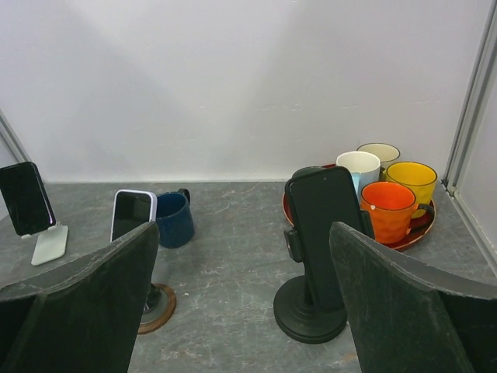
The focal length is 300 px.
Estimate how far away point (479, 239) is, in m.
0.548
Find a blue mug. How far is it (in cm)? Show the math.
Location: (173, 217)
Edge pixels: (170, 192), (177, 247)
Size in the image = √((177 - 170)² + (247 - 192)²) = 55 px
Actual size ≈ 11.6 cm
Depth = focal length · actual size / size in the image = 300 · 11.6 / 55 = 63.3 cm
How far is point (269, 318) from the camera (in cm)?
46.6
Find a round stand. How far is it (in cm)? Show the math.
Location: (309, 325)
Edge pixels: (278, 291), (335, 337)
Size in the image = √((335 - 278)² + (337 - 291)²) = 73 px
Actual size ≈ 10.5 cm
Depth = focal length · actual size / size in the image = 300 · 10.5 / 73 = 43.2 cm
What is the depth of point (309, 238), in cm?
32.0
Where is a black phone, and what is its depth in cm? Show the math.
Location: (21, 183)
Edge pixels: (14, 164), (37, 233)
Size in the image = √((37 - 14)² + (233 - 164)²) = 73 px
Actual size ≈ 15.2 cm
Depth = focal length · actual size / size in the image = 300 · 15.2 / 73 = 62.5 cm
